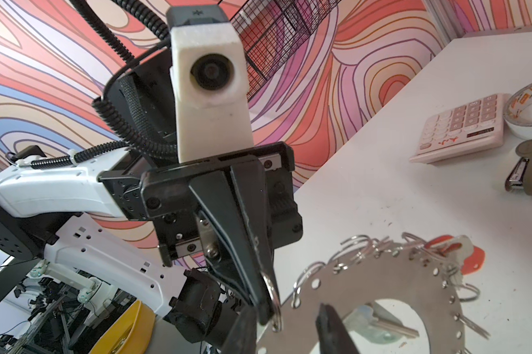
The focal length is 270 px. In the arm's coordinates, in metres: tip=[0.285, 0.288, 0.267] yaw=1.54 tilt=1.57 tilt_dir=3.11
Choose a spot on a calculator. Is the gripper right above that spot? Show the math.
Calculator: pixel (465, 130)
Spot straight below the gripper: below the image
Offset right in the image ≈ 0.184 m
Offset up in the image ≈ 0.327 m
Image right, in the arm's axes = (cos(yaw), sin(yaw)) = (cos(1.54), sin(1.54)) = (0.031, 1.000)
Image up, in the arm's axes = (-sin(yaw), cos(yaw)) = (-1.000, 0.031)
Move = offset right · image right + offset up · image up = 0.184 · (0.031, 1.000) + 0.327 · (-1.000, 0.031) = (-0.321, 0.194) m
Goal = tip + move = (0.285, 0.288) + (-0.321, 0.194) = (-0.036, 0.482) m
Length of the move = √((-0.321)² + 0.194²) = 0.375 m
Lined up (within 0.02 m)? 0.375 ≥ 0.02, so no
